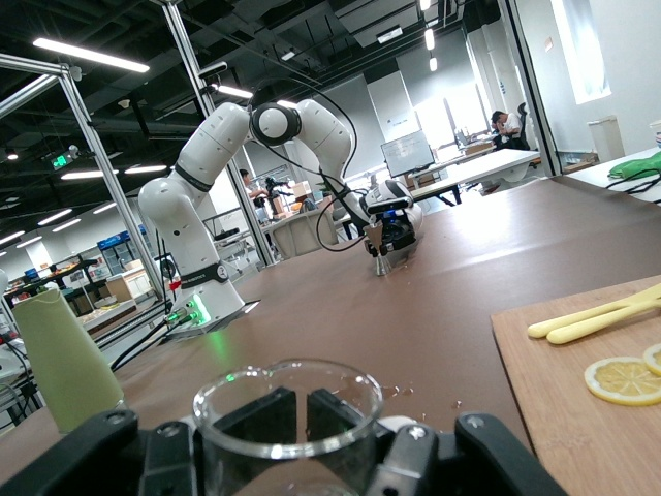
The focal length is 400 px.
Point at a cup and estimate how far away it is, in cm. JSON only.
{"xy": [285, 428], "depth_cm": 12.7}
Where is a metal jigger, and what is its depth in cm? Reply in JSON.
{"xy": [375, 229], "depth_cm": 95.8}
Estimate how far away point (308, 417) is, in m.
0.138
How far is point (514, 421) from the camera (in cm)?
33.3
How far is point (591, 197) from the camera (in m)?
0.934
